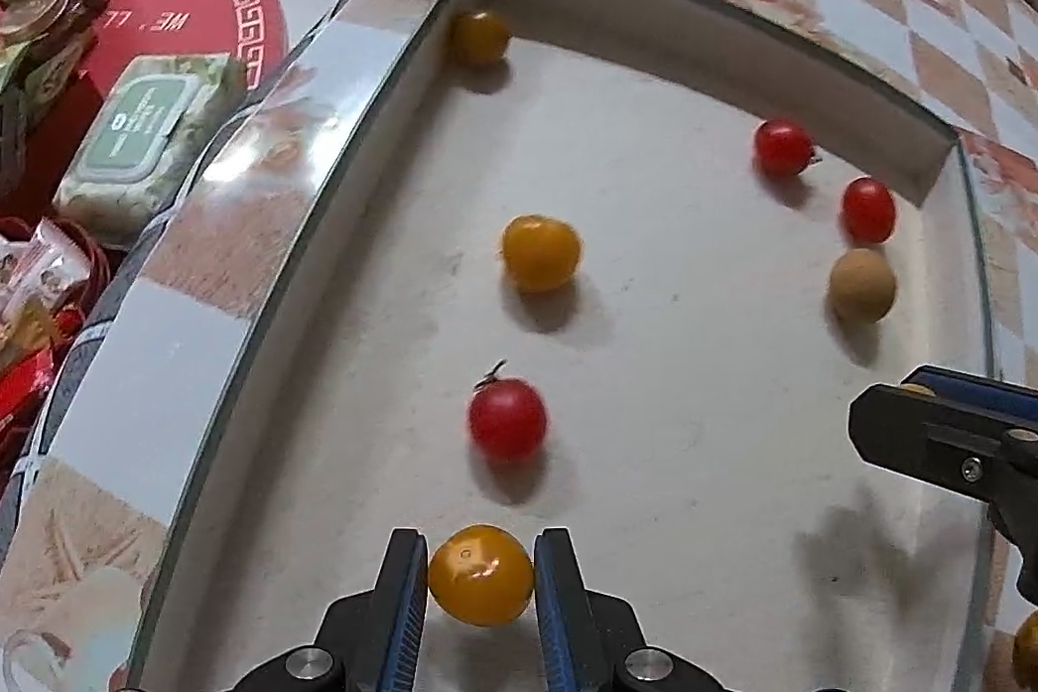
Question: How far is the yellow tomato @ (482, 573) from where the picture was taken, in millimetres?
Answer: It's about 118 millimetres away.

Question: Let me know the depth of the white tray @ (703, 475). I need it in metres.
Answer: The camera is 0.161 metres from the white tray @ (703, 475).

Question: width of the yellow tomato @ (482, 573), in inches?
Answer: I'd put it at 0.8 inches.

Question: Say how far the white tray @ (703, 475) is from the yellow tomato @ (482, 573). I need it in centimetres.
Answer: Somewhere around 7.6 centimetres.

